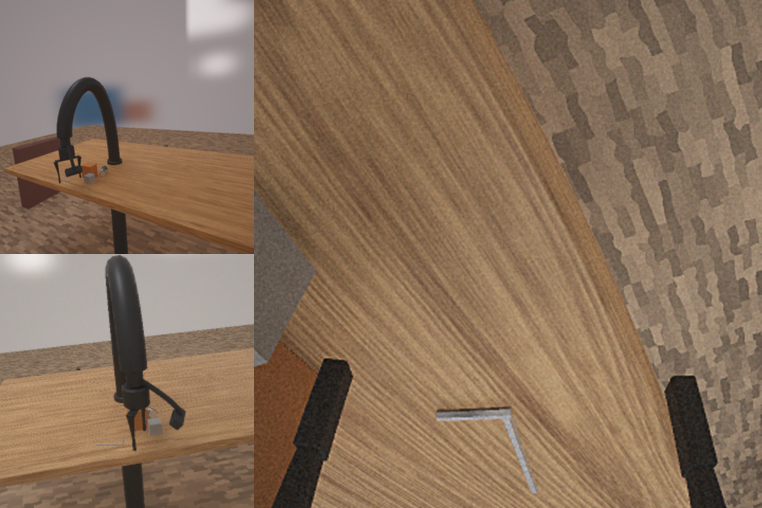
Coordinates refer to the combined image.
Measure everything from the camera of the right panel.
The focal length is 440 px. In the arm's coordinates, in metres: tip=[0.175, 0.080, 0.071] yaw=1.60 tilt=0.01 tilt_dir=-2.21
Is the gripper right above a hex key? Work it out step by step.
Hex key: pixel (510, 426)
Where the gripper would land: (513, 313)
Gap right in the picture ≈ 0.001 m
Gap up in the picture ≈ -0.059 m
Picture right, in the arm's axes = (cos(yaw), sin(yaw)) = (cos(1.60), sin(1.60)) = (-0.029, 1.000)
Picture up, in the arm's axes = (-sin(yaw), cos(yaw)) = (-1.000, -0.029)
Move = gap right × picture right + gap up × picture up = 0.001 × (-0.029, 1.000) + (-0.059) × (-1.000, -0.029) = (0.059, 0.003) m
Target = tip + move = (0.175, 0.080) + (0.059, 0.003) = (0.234, 0.083) m
Length of the move = √(0.059² + 0.003²) = 0.059 m
Lined up (within 0.02 m)? 0.059 ≥ 0.02, so no
